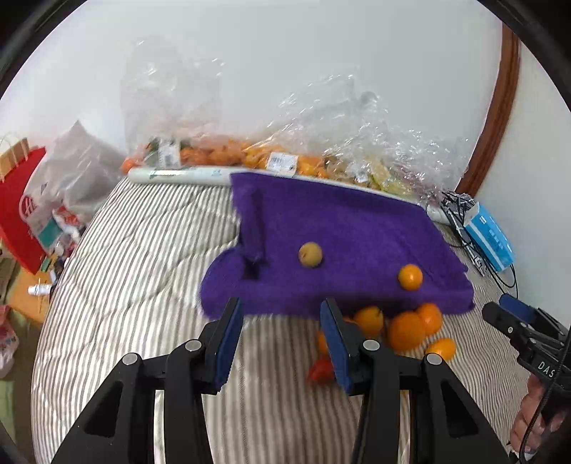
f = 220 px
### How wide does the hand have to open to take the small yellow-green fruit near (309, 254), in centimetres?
About 2.8 centimetres

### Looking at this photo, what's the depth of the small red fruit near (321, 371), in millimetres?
About 160 millimetres

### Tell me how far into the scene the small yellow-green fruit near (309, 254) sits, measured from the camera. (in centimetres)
About 24.2 centimetres

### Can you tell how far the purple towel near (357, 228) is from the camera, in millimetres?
About 324 millimetres

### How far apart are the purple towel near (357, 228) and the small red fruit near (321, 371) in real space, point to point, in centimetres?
About 22.7 centimetres

